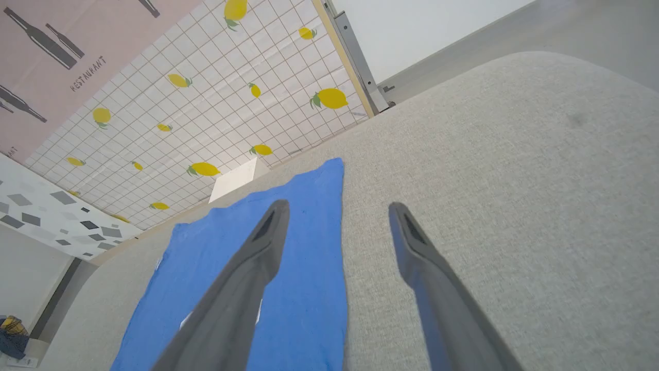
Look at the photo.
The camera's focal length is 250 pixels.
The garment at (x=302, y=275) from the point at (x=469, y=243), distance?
~16.7 centimeters
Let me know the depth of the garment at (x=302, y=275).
~27.3 centimeters
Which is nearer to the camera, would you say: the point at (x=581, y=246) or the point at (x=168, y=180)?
The point at (x=581, y=246)
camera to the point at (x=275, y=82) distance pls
~80.8 centimeters
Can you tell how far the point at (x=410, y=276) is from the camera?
~8.3 centimeters
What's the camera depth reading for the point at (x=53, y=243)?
~126.4 centimeters
